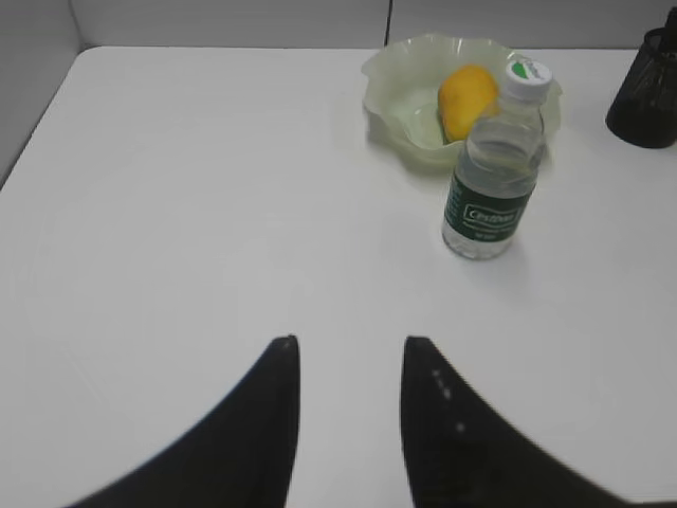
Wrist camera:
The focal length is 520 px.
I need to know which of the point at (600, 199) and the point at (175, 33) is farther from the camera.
The point at (175, 33).
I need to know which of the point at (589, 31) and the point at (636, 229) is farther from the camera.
The point at (589, 31).
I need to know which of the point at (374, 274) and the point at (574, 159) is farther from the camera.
The point at (574, 159).
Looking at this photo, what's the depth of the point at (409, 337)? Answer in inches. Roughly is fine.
15 inches.
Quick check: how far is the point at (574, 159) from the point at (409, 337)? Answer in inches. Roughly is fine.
12 inches.
